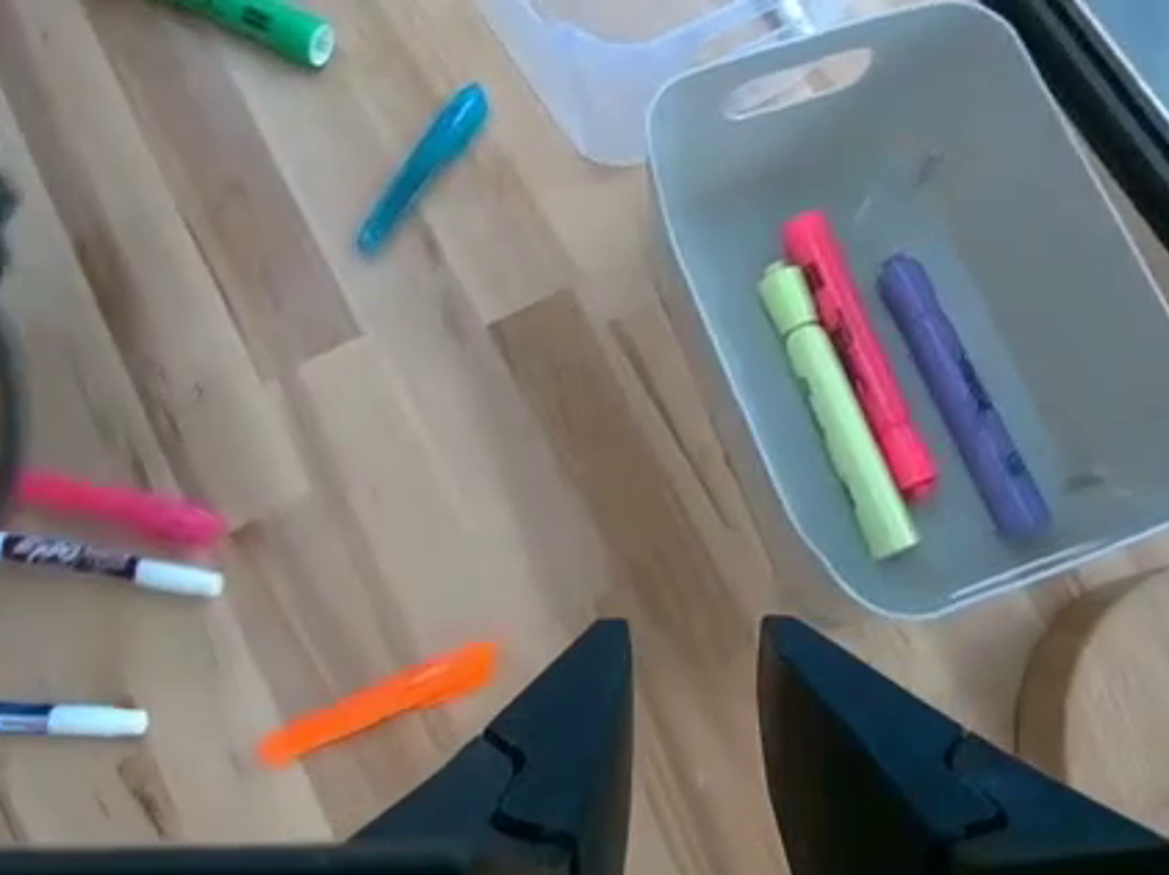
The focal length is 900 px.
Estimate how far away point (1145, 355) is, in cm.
29.8
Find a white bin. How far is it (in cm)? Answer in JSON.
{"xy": [937, 161], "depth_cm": 36.1}
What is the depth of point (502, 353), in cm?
35.6
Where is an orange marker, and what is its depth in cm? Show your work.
Position in the image: (455, 674)
Opposite edges: (257, 751), (495, 658)
Apparent span = √((495 − 257)² + (751 − 658)²) = 256 px
Actual span ≈ 8.9 cm
Depth = focal length × actual span / apparent span = 900 × 8.9 / 256 = 31.3 cm
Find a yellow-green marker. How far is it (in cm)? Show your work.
Position in the image: (882, 513)
Opposite edges: (772, 268), (897, 552)
Apparent span = √((897 − 772)² + (552 − 268)²) = 310 px
Actual span ≈ 11.9 cm
Depth = focal length × actual span / apparent span = 900 × 11.9 / 310 = 34.5 cm
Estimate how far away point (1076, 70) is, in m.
0.389
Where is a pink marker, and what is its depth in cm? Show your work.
Position in the image: (173, 521)
Opposite edges: (17, 486), (223, 532)
Apparent span = √((223 − 17)² + (532 − 486)²) = 211 px
Actual span ≈ 7.8 cm
Depth = focal length × actual span / apparent span = 900 × 7.8 / 211 = 33.3 cm
